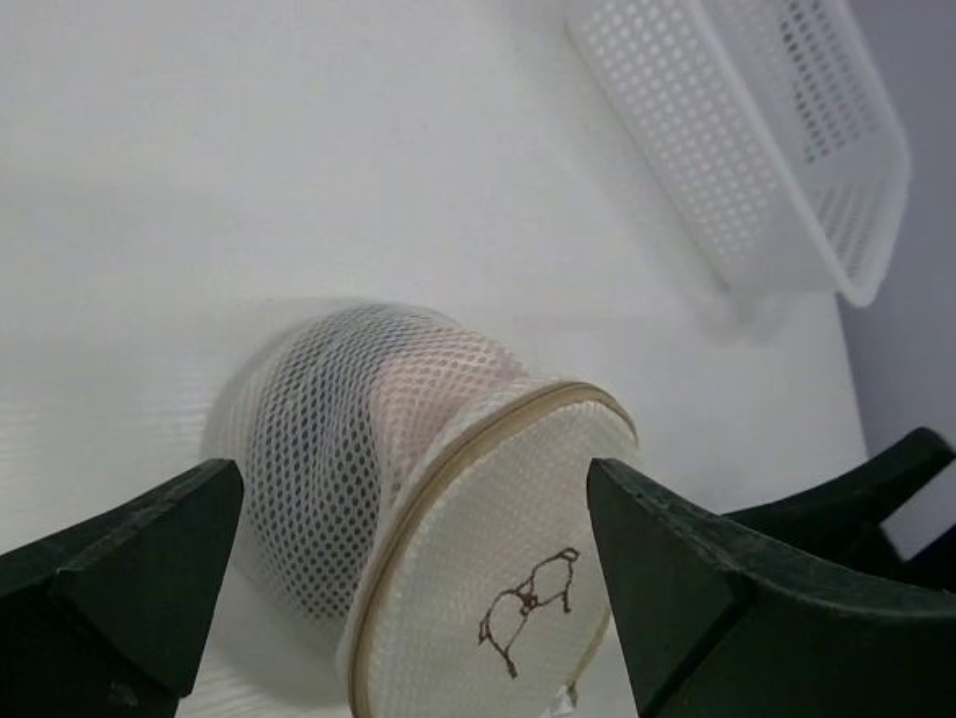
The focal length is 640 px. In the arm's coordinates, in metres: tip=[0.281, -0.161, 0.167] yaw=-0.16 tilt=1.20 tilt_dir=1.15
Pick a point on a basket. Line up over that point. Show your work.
Basket: at (760, 148)
Spot straight below the gripper: (216, 509)
Gap right in the picture ≈ 0.321 m
Gap up in the picture ≈ 0.250 m
Picture right, in the arm's axes = (cos(yaw), sin(yaw)) = (cos(-0.16), sin(-0.16)) = (0.987, -0.159)
Picture up, in the arm's axes = (-sin(yaw), cos(yaw)) = (0.159, 0.987)
Move = gap right · picture right + gap up · picture up = 0.321 · (0.987, -0.159) + 0.250 · (0.159, 0.987) = (0.357, 0.196) m
Target = tip + move = (0.281, -0.161) + (0.357, 0.196) = (0.638, 0.035) m
Distance to move = √(0.357² + 0.196²) = 0.407 m
Lined up to begin with (within 0.02 m)? 0.407 ≥ 0.02, so no
